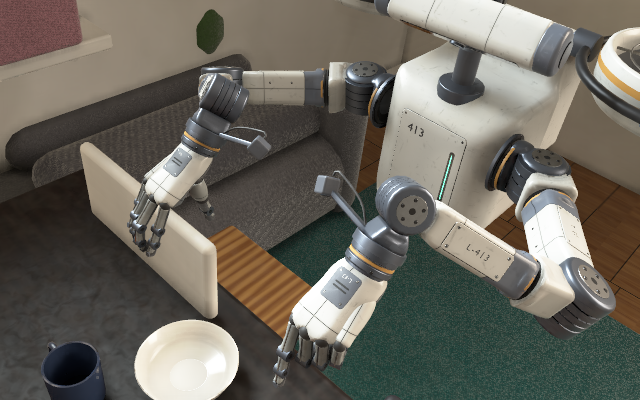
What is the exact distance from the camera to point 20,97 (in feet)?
6.450

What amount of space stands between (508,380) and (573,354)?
0.959 feet

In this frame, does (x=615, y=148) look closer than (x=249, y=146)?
No

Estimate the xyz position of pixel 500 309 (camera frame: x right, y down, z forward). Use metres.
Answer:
(0.678, 0.411, 2.273)

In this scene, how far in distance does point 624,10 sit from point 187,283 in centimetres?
238.6

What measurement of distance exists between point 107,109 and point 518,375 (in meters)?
1.715

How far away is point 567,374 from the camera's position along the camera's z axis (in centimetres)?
207.3

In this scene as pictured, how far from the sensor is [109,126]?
219.2cm

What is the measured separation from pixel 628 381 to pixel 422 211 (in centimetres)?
181.0

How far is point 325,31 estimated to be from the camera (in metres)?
2.956

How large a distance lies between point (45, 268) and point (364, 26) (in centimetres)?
232.7

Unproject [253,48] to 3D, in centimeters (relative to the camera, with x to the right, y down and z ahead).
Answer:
(-29.1, -66.2, 264.6)

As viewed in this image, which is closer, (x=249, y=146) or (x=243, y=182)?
(x=249, y=146)

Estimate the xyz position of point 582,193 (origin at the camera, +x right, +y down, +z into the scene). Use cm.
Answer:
(126.7, -3.1, 292.1)

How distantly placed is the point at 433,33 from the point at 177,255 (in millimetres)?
625

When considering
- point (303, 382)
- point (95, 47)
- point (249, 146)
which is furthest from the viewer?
point (95, 47)

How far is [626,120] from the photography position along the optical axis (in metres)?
0.886

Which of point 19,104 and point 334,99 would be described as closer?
point 334,99

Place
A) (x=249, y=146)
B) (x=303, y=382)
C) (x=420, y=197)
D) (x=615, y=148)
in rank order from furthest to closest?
(x=615, y=148) → (x=303, y=382) → (x=249, y=146) → (x=420, y=197)

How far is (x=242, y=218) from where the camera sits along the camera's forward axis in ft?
6.892

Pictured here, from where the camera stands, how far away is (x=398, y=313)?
221.1 cm

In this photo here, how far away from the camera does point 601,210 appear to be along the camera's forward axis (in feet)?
9.289

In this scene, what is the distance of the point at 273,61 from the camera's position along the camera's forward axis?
9.138ft
